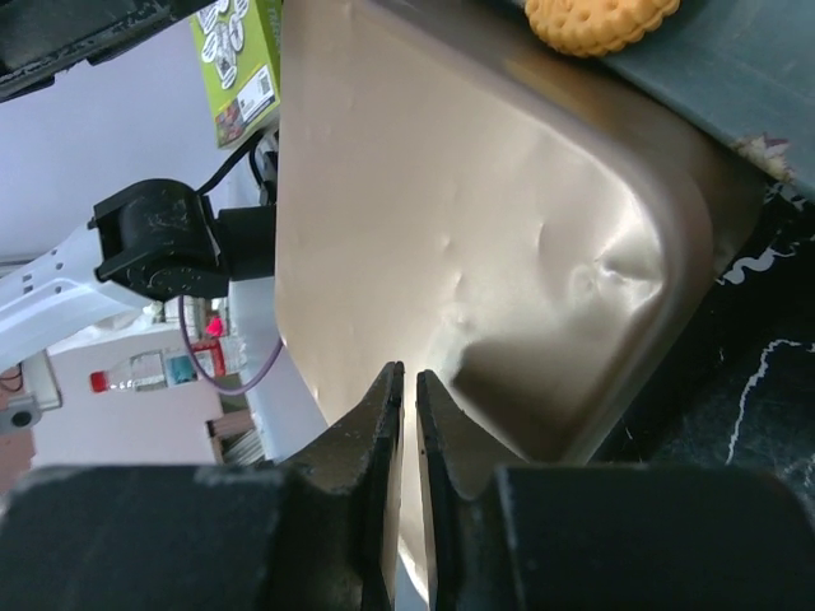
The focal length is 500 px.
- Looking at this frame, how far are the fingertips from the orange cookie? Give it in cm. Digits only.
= 10.3
